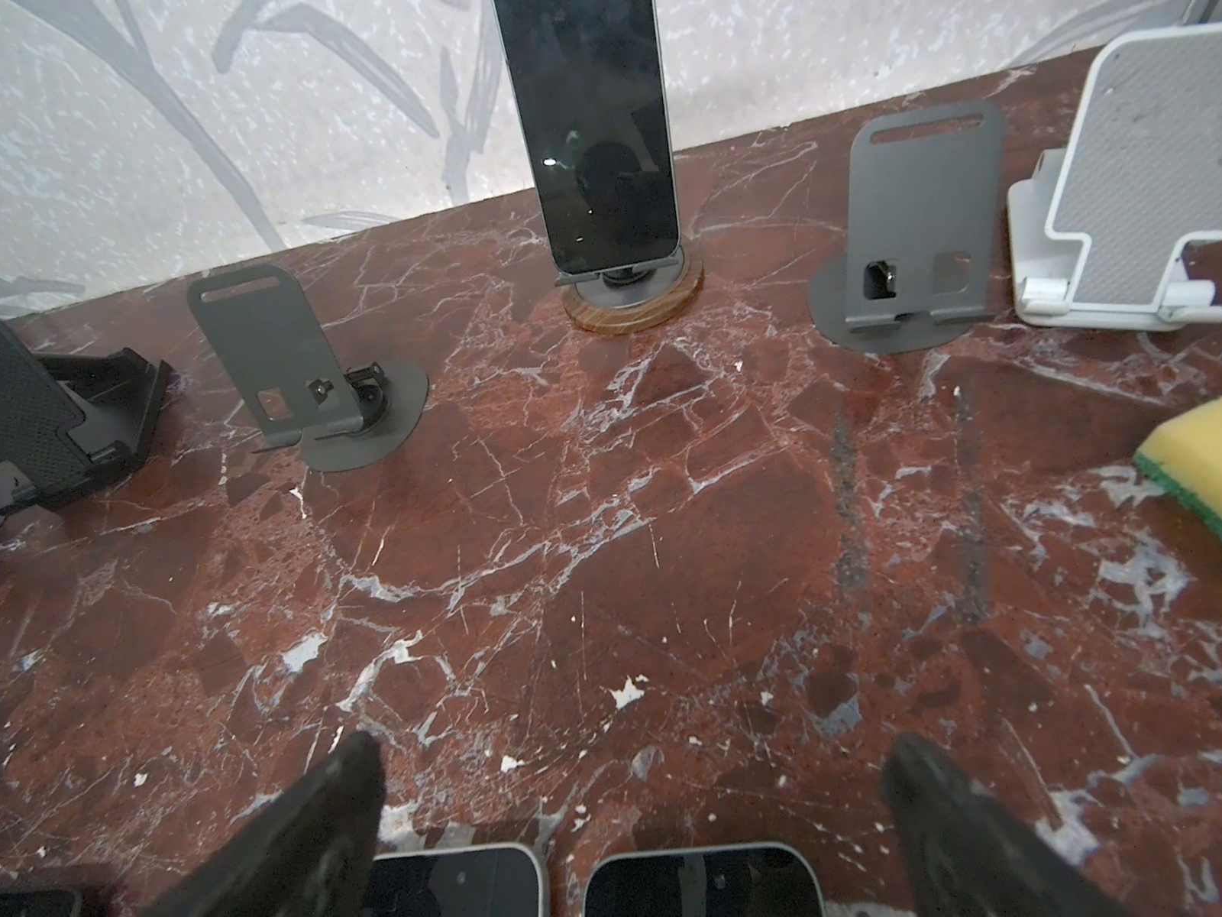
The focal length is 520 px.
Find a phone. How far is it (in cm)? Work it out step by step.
Pixel: (581, 49)
Edges: (524, 139), (666, 118)
Size in pixels = √((666 - 524)² + (139 - 118)²) = 144 px
Actual size ≈ 7.0 cm
Distance = focal length · actual size / size in pixels = 520 · 7.0 / 144 = 25.3 cm
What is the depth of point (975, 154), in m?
0.21
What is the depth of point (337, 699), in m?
0.23
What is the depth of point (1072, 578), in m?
0.19
